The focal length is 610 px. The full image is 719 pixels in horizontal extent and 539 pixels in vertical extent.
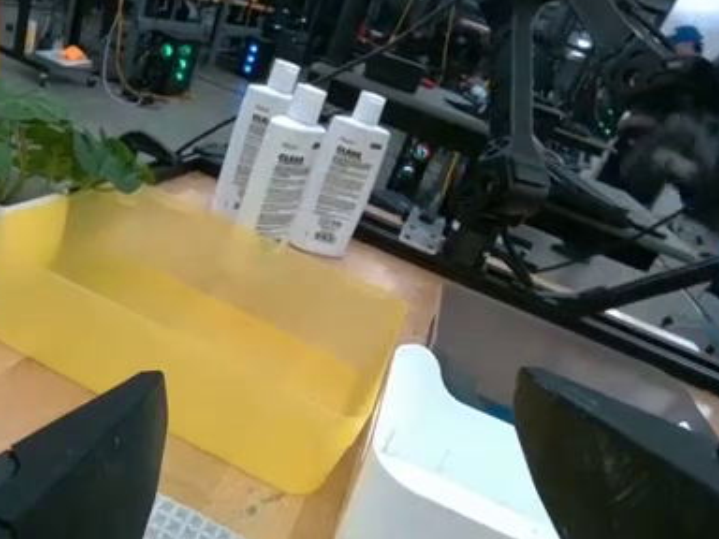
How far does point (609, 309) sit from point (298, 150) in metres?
0.453

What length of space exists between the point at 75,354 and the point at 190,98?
14.068ft

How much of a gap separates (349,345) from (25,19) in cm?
429.7

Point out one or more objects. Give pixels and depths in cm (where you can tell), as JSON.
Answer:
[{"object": "bottles", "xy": [304, 152], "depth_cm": 52.6}, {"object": "yellow bin", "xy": [191, 322]}]

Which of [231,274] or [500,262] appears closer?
[231,274]

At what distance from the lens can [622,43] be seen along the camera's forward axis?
620 mm

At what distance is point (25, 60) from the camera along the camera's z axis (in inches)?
147.54

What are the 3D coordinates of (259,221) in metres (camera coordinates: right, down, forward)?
(-0.089, -0.042, 0.527)

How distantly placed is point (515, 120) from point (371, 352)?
1.269ft

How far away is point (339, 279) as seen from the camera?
0.461m

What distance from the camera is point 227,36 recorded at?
164.73 inches

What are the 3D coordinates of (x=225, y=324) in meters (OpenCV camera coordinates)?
(-0.106, 0.043, 0.466)

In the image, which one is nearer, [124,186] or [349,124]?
[124,186]

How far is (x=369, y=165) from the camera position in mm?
650

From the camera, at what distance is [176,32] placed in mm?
4012

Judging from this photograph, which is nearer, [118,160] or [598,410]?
[598,410]

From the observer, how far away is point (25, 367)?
335 millimetres

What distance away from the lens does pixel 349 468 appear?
37.0cm
